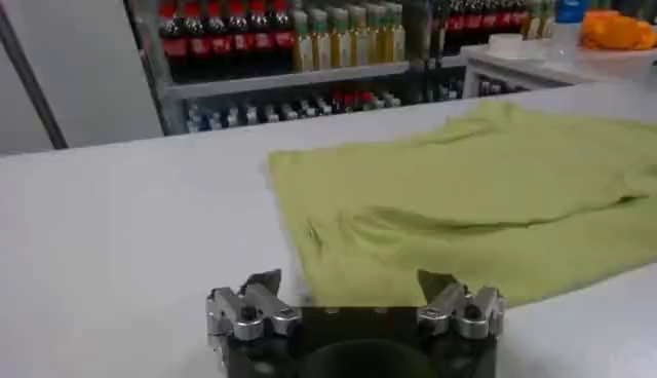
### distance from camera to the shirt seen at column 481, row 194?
The camera sees the shirt seen at column 481, row 194 at a depth of 13.8 inches.

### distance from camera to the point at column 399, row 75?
The camera sees the point at column 399, row 75 at a depth of 55.8 inches.

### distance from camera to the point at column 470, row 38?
The camera sees the point at column 470, row 38 at a depth of 54.3 inches.

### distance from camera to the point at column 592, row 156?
The camera sees the point at column 592, row 156 at a depth of 16.2 inches.

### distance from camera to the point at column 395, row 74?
The camera sees the point at column 395, row 74 at a depth of 56.7 inches.

